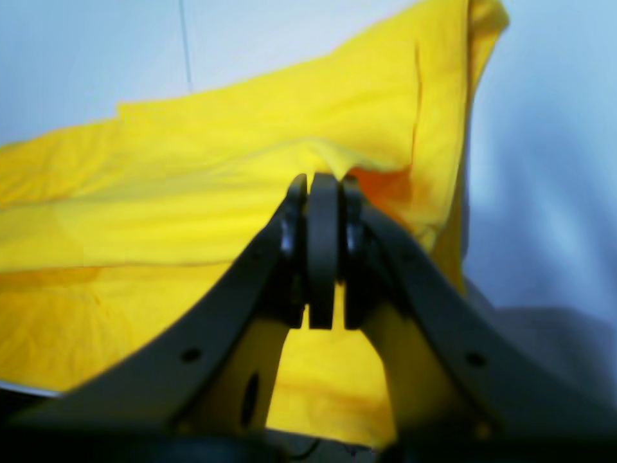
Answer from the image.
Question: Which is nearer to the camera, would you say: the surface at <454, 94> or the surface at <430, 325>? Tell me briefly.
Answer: Pretty sure it's the surface at <430, 325>.

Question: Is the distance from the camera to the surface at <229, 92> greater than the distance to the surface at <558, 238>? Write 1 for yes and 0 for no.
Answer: 1

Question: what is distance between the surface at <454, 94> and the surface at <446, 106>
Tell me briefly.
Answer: Just about 0.8 cm.

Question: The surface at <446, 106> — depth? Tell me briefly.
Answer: That's 17.5 cm.

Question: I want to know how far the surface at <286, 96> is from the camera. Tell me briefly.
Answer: Approximately 21.1 cm.

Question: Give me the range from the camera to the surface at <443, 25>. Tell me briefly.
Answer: Maybe 17.8 cm.

